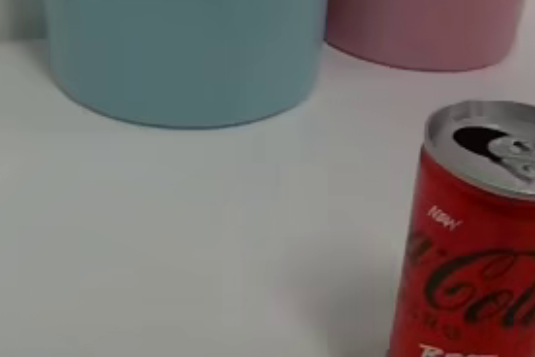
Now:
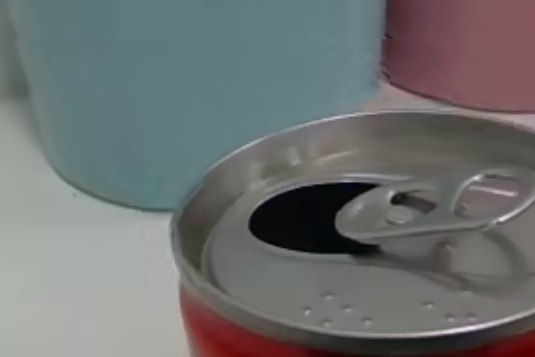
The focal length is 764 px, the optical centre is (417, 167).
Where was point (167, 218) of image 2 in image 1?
[157, 133]
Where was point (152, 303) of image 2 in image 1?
[152, 188]
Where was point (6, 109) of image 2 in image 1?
[14, 49]
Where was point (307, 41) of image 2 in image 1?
[273, 2]
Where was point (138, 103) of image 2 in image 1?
[144, 41]
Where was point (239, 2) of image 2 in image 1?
out of view
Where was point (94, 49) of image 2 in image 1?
out of view
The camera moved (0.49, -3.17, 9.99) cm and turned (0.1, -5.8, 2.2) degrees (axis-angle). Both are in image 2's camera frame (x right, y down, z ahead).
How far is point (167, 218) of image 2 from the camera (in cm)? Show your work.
Same point in image 1: (157, 133)
Lens distortion: small
With the camera's turn undone = (157, 133) rotated by (-0.1, 5.8, -2.2) degrees = (240, 144)
Disparity in y = 144 - 218 = -74 px
Pixels from centre = 144 - 167 = -23 px
Depth = (focal length × move down - pixels from centre × move ahead) / disparity = (764 × (-3.17) - (-23) × 9.99) / (-74) = (-2421.88 - (-229.77)) / (-74) = -2192.11 / (-74) = 29.6 cm
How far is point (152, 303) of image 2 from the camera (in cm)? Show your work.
Same point in image 1: (152, 188)
Lens distortion: small
With the camera's turn undone = (152, 188) rotated by (-0.1, 5.8, -2.2) degrees = (237, 197)
Disparity in y = 197 - 303 = -106 px
Pixels from centre = 197 - 167 = 30 px
Depth = (focal length × move down - pixels from centre × move ahead) / disparity = (764 × (-3.17) - 30 × 9.99) / (-106) = (-2421.88 - 299.7) / (-106) = -2721.58 / (-106) = 25.7 cm
